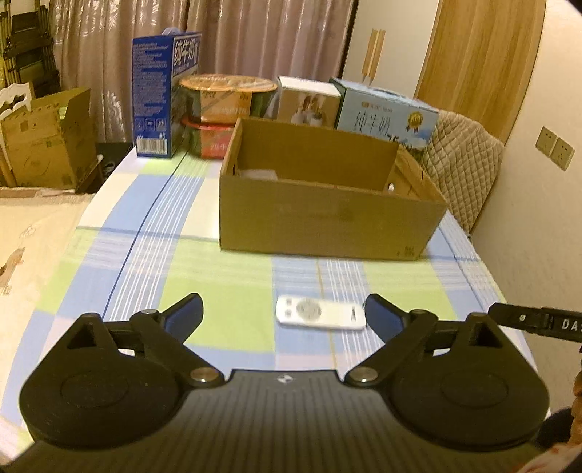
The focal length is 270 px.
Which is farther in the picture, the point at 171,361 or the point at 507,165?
the point at 507,165

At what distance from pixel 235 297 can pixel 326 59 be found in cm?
144.4

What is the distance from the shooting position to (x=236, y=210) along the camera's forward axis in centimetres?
34.3

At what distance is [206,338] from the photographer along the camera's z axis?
0.936ft

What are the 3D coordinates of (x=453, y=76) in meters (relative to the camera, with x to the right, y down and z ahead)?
(0.521, -0.471, 0.613)

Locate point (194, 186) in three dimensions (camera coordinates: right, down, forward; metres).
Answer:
(-0.172, -0.083, 0.497)

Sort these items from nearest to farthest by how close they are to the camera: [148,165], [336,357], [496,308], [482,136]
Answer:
[496,308]
[336,357]
[148,165]
[482,136]

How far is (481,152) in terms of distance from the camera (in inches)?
28.61

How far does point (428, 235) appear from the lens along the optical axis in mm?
392

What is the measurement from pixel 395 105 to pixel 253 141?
0.338 meters

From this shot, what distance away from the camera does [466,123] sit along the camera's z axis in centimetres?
67.8

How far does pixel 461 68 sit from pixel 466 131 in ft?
0.679

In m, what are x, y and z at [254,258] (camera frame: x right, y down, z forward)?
(-0.043, 0.041, 0.393)

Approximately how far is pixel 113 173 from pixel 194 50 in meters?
0.353

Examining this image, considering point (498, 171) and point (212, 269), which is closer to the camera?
point (212, 269)

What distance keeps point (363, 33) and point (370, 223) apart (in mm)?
1135

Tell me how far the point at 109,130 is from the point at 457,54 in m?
1.860

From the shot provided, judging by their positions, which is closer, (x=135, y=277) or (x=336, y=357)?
(x=336, y=357)

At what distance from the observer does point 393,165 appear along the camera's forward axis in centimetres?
53.1

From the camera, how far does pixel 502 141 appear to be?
2.480ft

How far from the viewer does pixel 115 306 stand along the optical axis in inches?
11.29

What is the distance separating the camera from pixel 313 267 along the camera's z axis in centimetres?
39.8

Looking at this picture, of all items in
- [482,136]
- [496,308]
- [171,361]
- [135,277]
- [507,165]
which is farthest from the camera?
[507,165]
